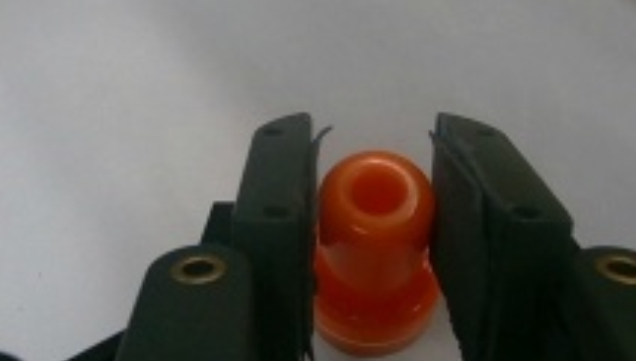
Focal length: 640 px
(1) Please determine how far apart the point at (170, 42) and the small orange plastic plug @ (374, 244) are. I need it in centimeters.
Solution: 10.0
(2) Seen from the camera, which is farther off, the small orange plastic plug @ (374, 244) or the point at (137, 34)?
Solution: point at (137, 34)
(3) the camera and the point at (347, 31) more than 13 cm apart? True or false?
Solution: true
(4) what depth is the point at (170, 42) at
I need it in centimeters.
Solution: 16.5
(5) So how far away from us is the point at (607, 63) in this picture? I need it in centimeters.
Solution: 16.2
